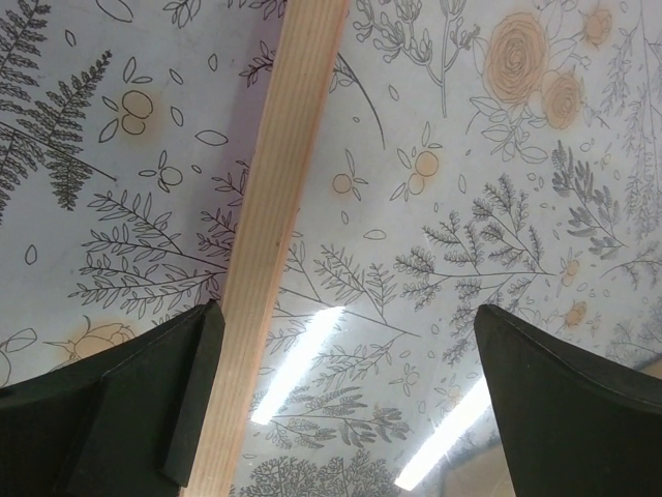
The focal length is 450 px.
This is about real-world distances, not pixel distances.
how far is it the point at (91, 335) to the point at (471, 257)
About 17.2 cm apart.
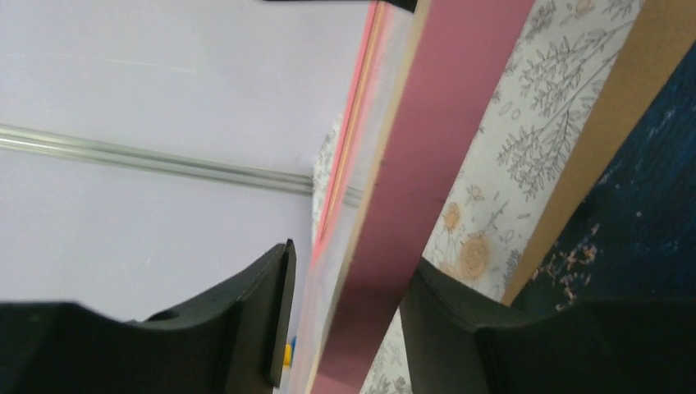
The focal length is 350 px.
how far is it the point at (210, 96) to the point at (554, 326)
About 60.5 cm apart.
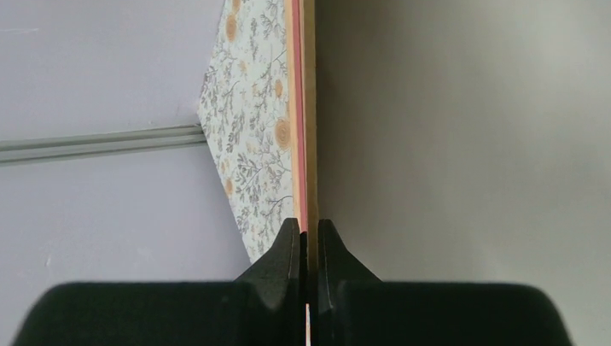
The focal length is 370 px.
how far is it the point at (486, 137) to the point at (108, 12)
About 49.7 cm apart.
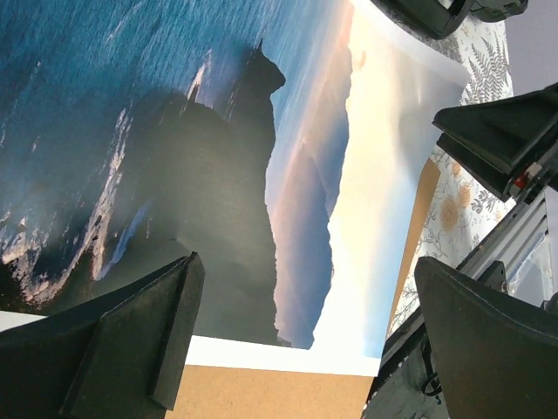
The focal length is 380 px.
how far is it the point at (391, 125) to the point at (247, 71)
About 15.2 cm apart.
